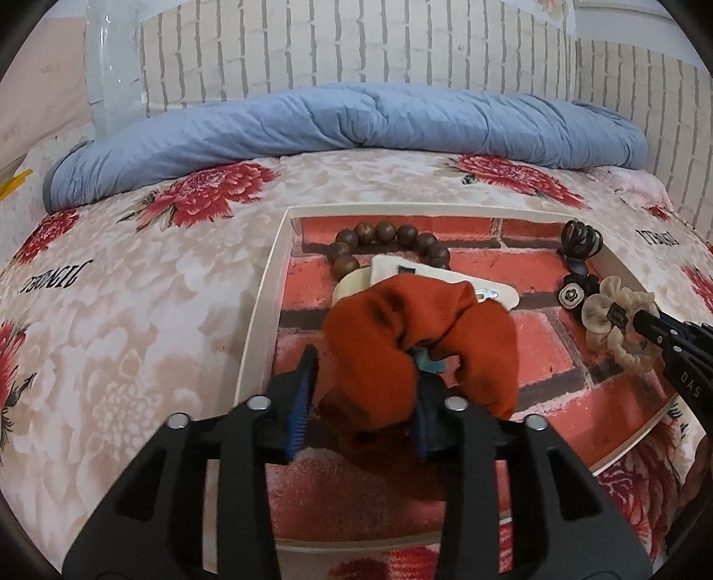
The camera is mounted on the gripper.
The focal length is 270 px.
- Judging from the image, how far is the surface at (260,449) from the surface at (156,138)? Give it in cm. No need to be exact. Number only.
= 68
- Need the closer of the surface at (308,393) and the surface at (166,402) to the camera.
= surface at (308,393)
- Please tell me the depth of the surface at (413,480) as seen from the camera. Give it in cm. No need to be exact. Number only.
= 10
